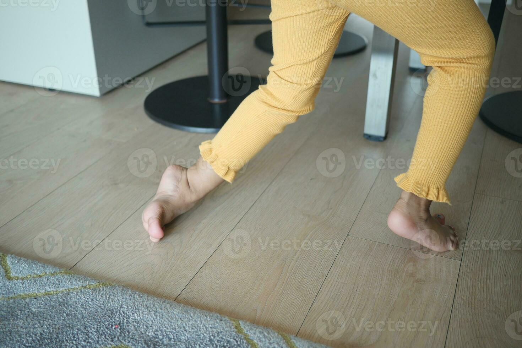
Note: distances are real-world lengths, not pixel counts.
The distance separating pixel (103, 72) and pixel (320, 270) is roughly 3.4 ft.
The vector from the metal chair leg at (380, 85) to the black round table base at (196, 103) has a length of 1.7 ft.
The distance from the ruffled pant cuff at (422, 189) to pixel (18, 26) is 4.4 ft.
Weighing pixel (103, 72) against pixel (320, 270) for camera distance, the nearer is pixel (320, 270).
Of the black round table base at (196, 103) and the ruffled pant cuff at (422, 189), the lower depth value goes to the ruffled pant cuff.
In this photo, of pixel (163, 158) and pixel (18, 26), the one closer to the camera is pixel (163, 158).
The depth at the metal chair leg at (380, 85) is 6.2 ft.
